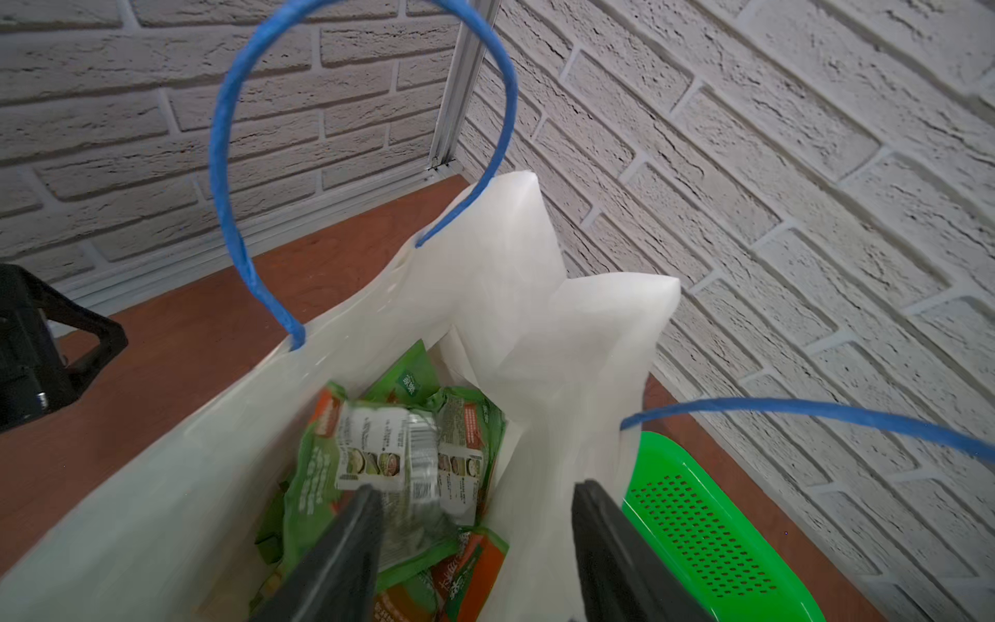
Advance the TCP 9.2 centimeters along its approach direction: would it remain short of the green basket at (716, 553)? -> Yes.
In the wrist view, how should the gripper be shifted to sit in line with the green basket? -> Right 25.3 centimeters, then down 30.4 centimeters.
